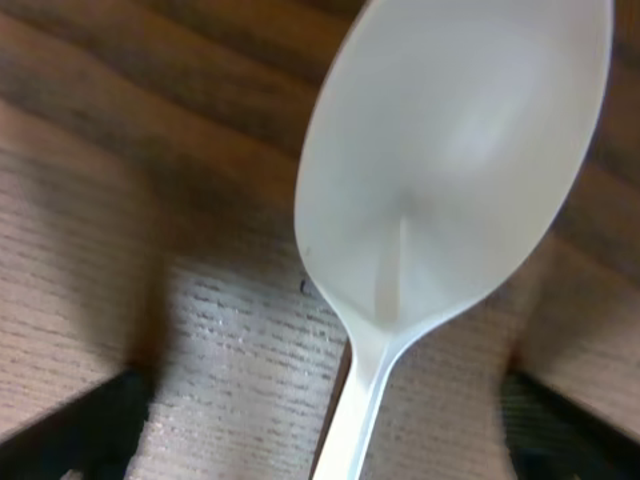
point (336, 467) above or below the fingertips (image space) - below
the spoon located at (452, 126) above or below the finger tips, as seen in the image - above
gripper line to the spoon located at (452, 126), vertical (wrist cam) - up: 0.059 metres
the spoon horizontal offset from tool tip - right: 0.022 metres
